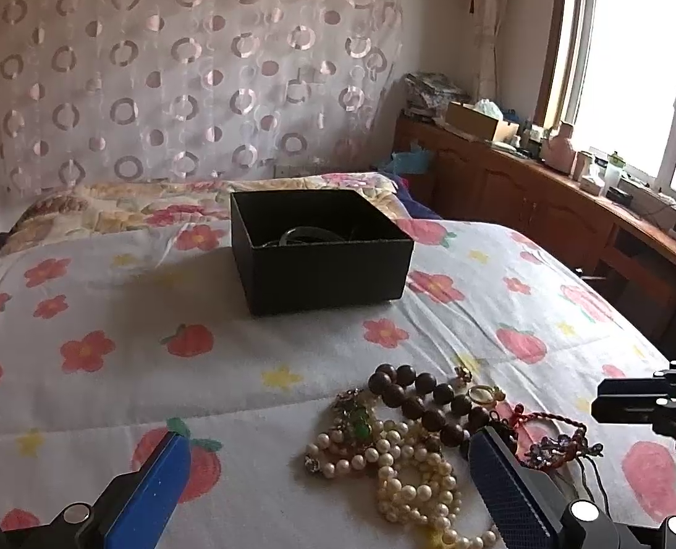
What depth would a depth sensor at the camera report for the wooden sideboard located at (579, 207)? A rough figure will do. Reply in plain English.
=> The range from the camera to the wooden sideboard located at (579, 207) is 49 inches.
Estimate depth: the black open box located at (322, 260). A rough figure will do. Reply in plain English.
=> In camera coordinates, the black open box located at (322, 260) has a depth of 11 inches.
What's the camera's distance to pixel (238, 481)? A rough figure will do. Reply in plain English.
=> Pixel (238, 481) has a depth from the camera of 6 inches.
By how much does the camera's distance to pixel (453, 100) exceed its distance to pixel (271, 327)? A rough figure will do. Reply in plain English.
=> Behind pixel (271, 327), at a greater camera distance, sits pixel (453, 100), by 69 inches.
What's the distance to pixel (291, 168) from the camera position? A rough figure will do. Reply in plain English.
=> The distance from the camera to pixel (291, 168) is 86 inches.
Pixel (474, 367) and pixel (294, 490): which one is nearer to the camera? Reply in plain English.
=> In this photo, of pixel (474, 367) and pixel (294, 490), the one closer to the camera is pixel (294, 490).
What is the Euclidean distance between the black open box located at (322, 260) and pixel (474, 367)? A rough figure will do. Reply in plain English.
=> The real-world distance between the black open box located at (322, 260) and pixel (474, 367) is approximately 5 inches.
